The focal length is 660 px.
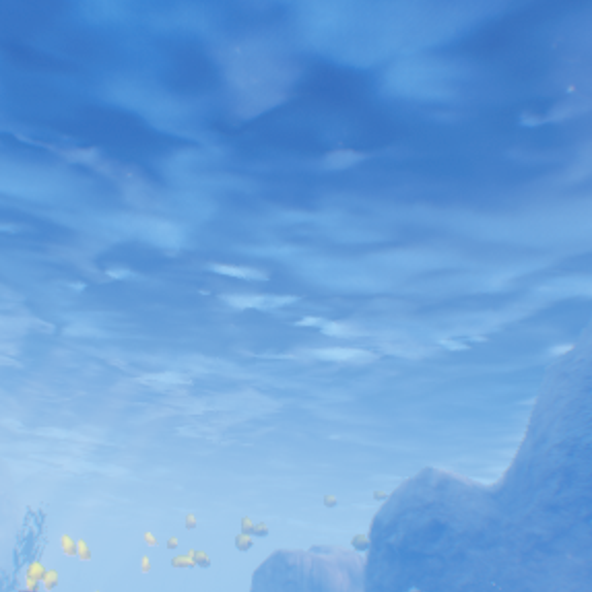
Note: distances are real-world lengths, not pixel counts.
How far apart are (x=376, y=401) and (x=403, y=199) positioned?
13653 mm

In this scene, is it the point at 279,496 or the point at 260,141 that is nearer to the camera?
the point at 260,141

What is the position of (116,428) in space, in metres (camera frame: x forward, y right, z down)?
(32.42, -9.27, 6.84)

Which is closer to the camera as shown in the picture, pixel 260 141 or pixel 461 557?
pixel 260 141

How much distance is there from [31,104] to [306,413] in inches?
764

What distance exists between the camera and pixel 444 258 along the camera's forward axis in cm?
1645

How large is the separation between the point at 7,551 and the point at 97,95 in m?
35.7

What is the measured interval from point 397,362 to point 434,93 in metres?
12.2

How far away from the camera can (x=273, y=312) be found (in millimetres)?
19391

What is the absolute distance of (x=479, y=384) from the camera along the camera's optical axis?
79.5ft

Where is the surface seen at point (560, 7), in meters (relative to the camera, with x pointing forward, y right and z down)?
(10.27, 3.54, -3.89)

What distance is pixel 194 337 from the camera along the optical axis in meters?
21.3

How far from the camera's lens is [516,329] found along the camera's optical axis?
65.2 feet

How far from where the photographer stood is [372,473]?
127ft

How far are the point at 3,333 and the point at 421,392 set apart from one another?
604 inches

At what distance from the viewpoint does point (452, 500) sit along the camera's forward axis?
16.6 m

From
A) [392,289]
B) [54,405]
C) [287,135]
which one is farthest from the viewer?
[54,405]

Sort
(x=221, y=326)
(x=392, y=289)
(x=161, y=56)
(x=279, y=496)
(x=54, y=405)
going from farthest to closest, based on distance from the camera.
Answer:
(x=279, y=496) → (x=54, y=405) → (x=221, y=326) → (x=392, y=289) → (x=161, y=56)

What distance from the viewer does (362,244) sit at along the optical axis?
1594 centimetres

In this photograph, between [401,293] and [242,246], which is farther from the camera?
[401,293]

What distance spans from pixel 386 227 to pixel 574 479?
7.00 m

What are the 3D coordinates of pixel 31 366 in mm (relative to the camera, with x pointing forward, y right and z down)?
(24454, -10325, 2765)

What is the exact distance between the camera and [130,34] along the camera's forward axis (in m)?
10.5
